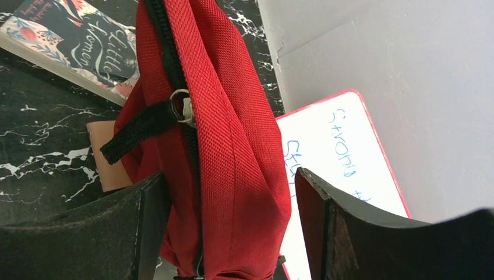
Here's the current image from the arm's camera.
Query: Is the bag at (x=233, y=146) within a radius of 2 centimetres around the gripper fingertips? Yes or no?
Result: No
